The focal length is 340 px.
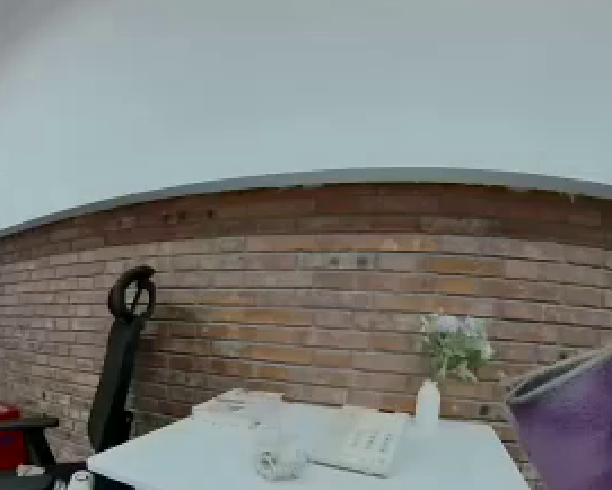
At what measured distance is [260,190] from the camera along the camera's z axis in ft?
3.898

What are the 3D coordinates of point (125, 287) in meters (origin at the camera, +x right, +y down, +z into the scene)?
(-0.503, 0.096, 0.909)

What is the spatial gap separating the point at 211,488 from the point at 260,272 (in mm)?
747

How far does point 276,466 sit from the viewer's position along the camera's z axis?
0.480 m

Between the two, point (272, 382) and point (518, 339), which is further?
point (272, 382)

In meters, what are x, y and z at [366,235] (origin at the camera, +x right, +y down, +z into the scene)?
(0.181, -0.031, 1.041)

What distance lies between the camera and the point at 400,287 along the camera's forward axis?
974mm

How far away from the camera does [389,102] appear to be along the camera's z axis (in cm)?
95.7

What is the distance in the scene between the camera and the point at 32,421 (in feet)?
3.295

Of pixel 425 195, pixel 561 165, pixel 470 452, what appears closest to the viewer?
pixel 470 452

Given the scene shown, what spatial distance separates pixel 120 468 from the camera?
1.570 ft

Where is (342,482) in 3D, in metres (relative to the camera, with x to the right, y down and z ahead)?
(0.057, 0.391, 0.471)

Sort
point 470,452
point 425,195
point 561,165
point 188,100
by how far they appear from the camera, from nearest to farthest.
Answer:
point 470,452 → point 561,165 → point 425,195 → point 188,100

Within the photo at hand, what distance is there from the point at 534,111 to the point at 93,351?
69.69 inches

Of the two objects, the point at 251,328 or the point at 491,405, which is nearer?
the point at 491,405

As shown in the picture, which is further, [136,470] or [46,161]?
[46,161]

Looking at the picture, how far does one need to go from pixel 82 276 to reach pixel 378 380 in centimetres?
133.2

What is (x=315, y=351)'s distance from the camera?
1.008m

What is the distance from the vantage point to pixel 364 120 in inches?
38.11

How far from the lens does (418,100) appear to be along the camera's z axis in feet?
3.059

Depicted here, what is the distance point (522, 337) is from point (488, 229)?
0.328 m

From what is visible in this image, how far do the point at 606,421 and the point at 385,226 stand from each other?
0.899 m

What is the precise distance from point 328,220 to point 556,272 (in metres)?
0.694
